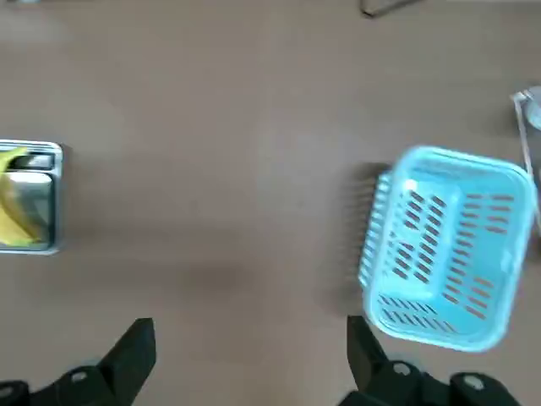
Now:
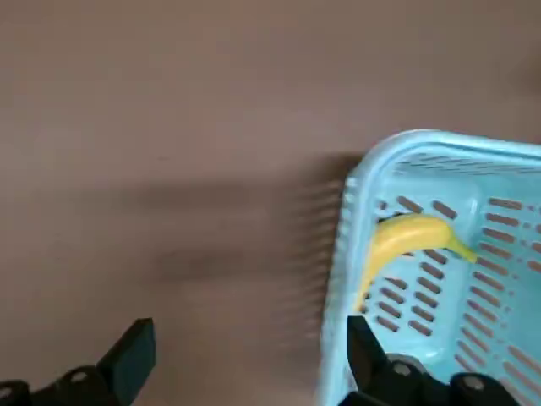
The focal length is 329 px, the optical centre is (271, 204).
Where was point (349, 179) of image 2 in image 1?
[381, 176]
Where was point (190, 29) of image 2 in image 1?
[290, 83]
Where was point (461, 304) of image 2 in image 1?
[447, 261]
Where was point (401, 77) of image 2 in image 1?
[414, 119]
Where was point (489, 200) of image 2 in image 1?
[465, 195]
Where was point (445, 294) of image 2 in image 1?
[438, 255]
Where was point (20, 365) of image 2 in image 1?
[160, 286]
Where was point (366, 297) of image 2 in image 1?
[388, 253]
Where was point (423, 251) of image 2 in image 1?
[425, 227]
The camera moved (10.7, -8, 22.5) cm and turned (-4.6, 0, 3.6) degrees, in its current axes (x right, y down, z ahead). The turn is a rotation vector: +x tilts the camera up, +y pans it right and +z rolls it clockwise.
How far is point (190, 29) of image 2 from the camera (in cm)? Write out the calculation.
Same point in image 1: (290, 83)
Lens distortion: small
Corrected for the turn = (290, 83) rotated by (4.6, 0, -3.6) degrees = (282, 51)
Shift in x = 282 − 190 = 92 px
Pixels from centre = 282 − 271 = 11 px
Depth = (focal length × move right − pixels from centre × move ahead) ÷ shift = (329 × 10.7 − 11 × 22.5) ÷ 92 = (3520.3 − 247.5) ÷ 92 = 3272.8 ÷ 92 = 35.6 cm
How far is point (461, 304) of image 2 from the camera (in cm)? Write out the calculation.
Same point in image 1: (447, 261)
Lens distortion: small
Corrected for the turn = (447, 261) rotated by (4.6, 0, -3.6) degrees = (448, 223)
Shift in y = 223 − 304 = -81 px
Pixels from centre = 223 − 204 = 19 px
Depth = (focal length × move down − pixels from centre × move ahead) ÷ shift = (329 × (-8) − 19 × 22.5) ÷ (-81) = (-2632 − 427.5) ÷ (-81) = -3059.5 ÷ (-81) = 37.8 cm
